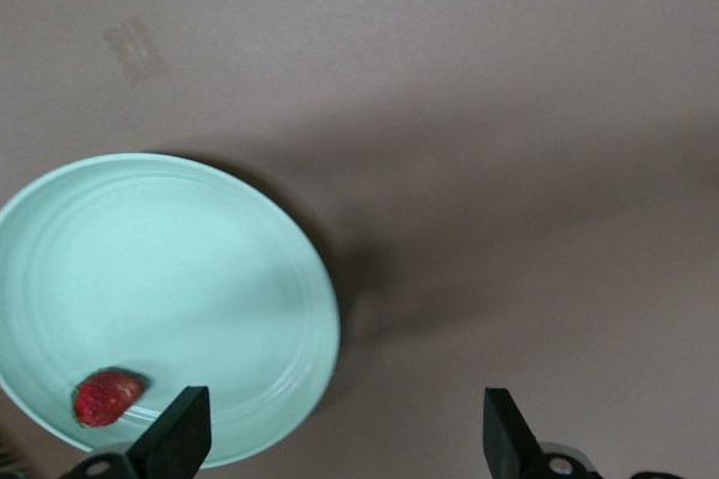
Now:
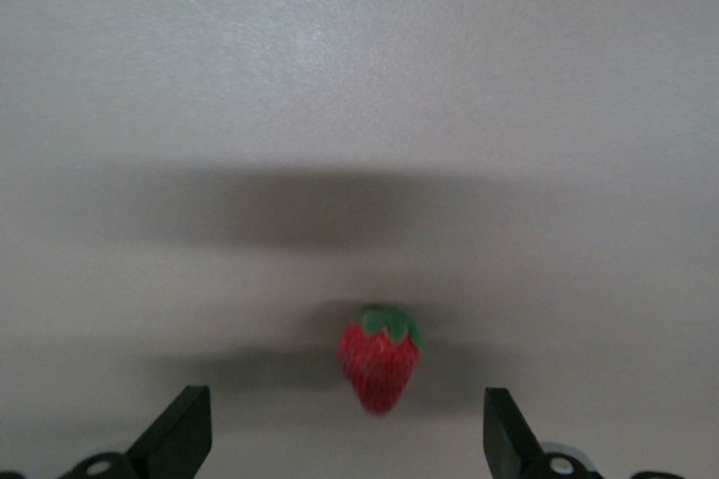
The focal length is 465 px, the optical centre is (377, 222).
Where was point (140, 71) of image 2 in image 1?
[583, 39]
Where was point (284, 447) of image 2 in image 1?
[707, 252]
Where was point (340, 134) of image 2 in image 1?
[714, 28]
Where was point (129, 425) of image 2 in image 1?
[610, 266]
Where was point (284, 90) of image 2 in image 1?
[672, 14]
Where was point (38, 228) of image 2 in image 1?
[541, 160]
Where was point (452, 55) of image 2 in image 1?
out of view
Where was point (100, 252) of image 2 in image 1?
[578, 162]
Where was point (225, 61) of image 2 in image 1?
[632, 11]
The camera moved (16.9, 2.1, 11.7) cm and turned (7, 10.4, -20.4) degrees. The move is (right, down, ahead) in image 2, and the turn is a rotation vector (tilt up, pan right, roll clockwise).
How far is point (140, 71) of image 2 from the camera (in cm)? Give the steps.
Same point in image 1: (583, 39)
Lens distortion: small
Without the rotation = (583, 39) rotated by (-7, -10.4, 20.4) degrees = (521, 171)
Disparity in x = 521 - 140 = 381 px
Pixels from centre = 521 - 377 = 144 px
Depth = (focal length * move right - pixels from centre * move ahead) / disparity = (465 * 16.9 - 144 * 11.7) / 381 = (7858.5 - 1684.8) / 381 = 6173.7 / 381 = 16.2 cm
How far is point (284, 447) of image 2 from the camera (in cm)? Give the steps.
Same point in image 1: (707, 252)
Lens distortion: small
Without the rotation = (707, 252) rotated by (-7, -10.4, 20.4) degrees = (565, 395)
Disparity in x = 565 - 284 = 281 px
Pixels from centre = 565 - 377 = 188 px
Depth = (focal length * move right - pixels from centre * move ahead) / disparity = (465 * 16.9 - 188 * 11.7) / 281 = (7858.5 - 2199.6) / 281 = 5658.9 / 281 = 20.1 cm
